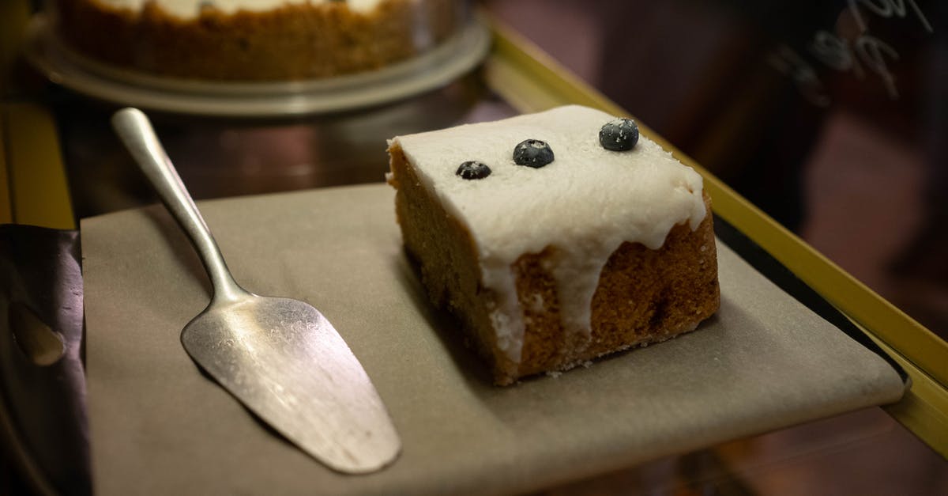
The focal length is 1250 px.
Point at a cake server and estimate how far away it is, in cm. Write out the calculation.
Location: (271, 342)
Endpoints: (112, 119), (370, 471)
Span in the image = √((370 − 112)² + (471 − 119)²) = 436 px
Real span ≈ 18.4 cm
Distance from the camera = focal length × real span / span in the image = 1250 × 18.4 / 436 = 52.8 cm
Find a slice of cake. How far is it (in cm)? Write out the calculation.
Location: (556, 236)
Endpoints: (389, 179), (716, 279)
Span in the image = √((716 − 389)² + (279 − 179)²) = 342 px
Real span ≈ 15.3 cm
Distance from the camera = focal length × real span / span in the image = 1250 × 15.3 / 342 = 55.9 cm
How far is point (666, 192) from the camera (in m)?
0.557
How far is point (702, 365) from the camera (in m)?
0.552
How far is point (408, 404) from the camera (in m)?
0.523
